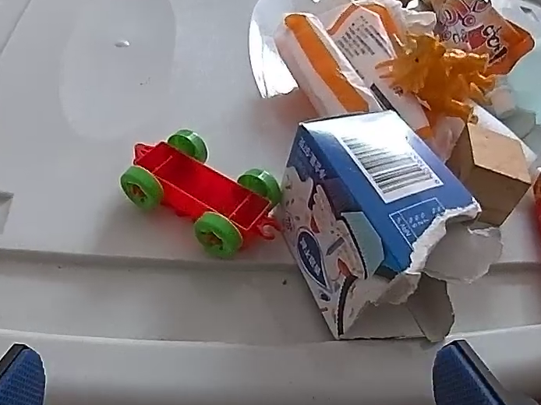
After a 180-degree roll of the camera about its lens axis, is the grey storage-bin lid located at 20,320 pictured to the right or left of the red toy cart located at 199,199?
Right.
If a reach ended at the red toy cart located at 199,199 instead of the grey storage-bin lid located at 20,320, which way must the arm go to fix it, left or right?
Left.
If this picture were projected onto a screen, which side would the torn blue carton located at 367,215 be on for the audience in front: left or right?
Right.
